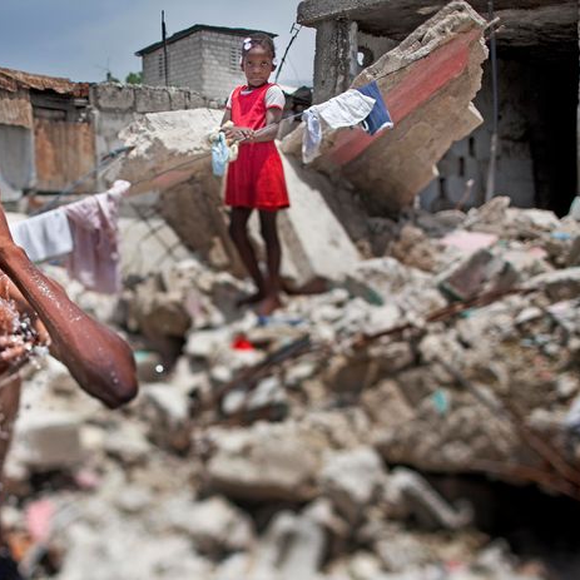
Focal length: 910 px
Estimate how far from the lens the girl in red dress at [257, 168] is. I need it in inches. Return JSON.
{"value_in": 162.2}
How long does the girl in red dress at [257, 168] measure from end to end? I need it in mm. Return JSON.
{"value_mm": 1230}
